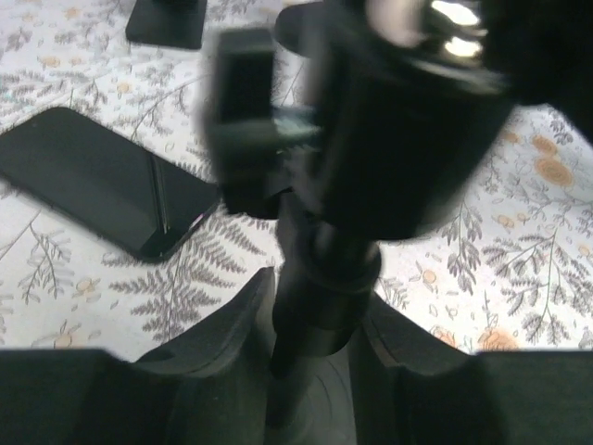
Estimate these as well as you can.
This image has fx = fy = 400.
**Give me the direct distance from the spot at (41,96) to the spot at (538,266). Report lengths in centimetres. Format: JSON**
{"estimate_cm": 40.9}

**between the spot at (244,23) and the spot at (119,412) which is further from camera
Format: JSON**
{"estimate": "spot at (244,23)"}

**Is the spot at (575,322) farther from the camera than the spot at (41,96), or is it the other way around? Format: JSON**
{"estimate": "spot at (41,96)"}

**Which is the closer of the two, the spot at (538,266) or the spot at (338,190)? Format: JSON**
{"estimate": "spot at (338,190)"}

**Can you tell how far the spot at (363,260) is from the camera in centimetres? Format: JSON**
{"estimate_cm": 7.9}

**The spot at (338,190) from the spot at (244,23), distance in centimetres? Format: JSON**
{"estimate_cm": 45.3}

